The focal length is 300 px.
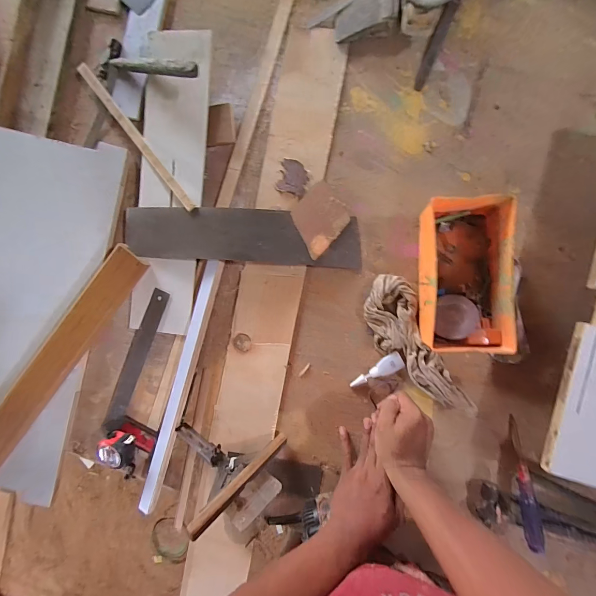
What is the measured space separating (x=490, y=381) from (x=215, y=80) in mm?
762

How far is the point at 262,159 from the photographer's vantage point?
588mm

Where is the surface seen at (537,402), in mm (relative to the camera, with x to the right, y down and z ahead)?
(407, 177, 518)

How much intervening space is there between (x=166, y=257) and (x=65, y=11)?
54.9 cm

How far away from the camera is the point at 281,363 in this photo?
0.579 meters

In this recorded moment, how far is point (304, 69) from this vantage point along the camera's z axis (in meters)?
0.573

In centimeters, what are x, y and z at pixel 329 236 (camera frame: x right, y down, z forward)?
(5.7, -11.1, 55.4)

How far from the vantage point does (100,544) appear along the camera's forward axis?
1403mm

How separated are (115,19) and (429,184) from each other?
715 mm

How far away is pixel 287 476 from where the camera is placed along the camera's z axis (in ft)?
1.861

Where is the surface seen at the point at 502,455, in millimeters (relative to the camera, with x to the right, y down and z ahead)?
(357, 275, 532)

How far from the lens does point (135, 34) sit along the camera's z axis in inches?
24.00

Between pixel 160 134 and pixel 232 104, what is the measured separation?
151 millimetres

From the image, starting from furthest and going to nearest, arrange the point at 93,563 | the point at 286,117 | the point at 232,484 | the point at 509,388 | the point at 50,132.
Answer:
the point at 93,563, the point at 50,132, the point at 286,117, the point at 509,388, the point at 232,484

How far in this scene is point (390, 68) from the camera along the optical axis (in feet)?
1.826

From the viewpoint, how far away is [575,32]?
522 mm

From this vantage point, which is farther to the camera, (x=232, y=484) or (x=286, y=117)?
(x=286, y=117)

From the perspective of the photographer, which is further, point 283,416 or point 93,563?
point 93,563

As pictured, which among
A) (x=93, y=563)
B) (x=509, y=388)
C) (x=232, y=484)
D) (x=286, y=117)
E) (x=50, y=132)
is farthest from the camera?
(x=93, y=563)

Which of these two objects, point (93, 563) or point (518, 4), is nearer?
point (518, 4)

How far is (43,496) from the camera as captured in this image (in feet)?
2.013

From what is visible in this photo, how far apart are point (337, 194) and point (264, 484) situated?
1.705ft

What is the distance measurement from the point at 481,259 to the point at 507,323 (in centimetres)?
12.0
